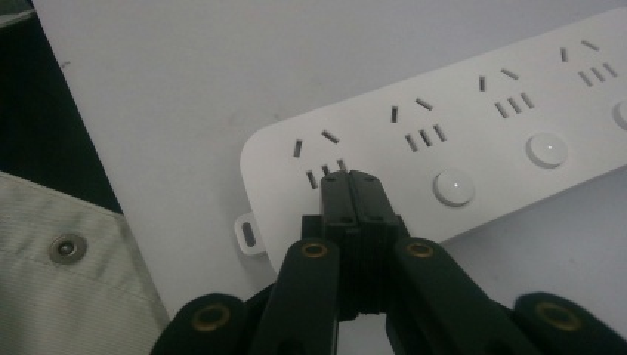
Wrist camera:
1. i want the round button located at <453, 187> where the power strip located at <482, 136> is. how far left/right, up/down and forward/back in camera terms? (in centimeters)
1.6 centimetres to the right, then 2.0 centimetres up, then 0.9 centimetres forward
2. Does the round button stay within the width that fits between gripper fingers opened to 2.8 centimetres?
yes
